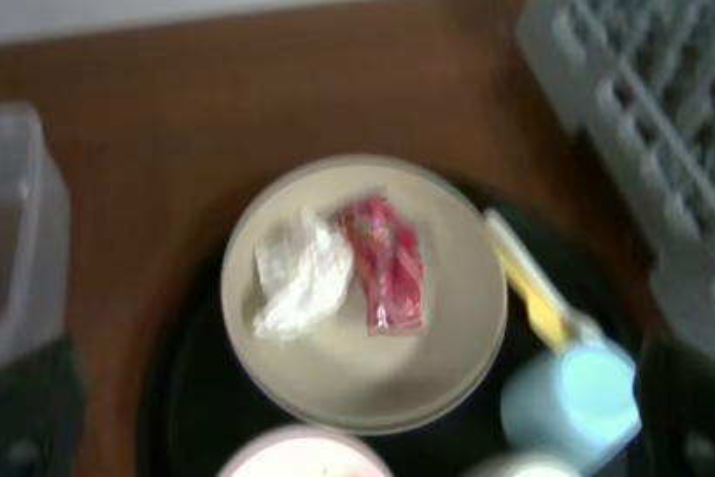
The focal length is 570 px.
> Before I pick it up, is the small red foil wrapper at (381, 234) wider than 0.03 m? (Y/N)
Y
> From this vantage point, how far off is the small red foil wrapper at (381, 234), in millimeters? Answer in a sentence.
In camera coordinates, the small red foil wrapper at (381, 234) has a depth of 447 mm.
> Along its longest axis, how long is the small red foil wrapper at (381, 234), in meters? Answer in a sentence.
In the real world, the longest dimension of the small red foil wrapper at (381, 234) is about 0.109 m.
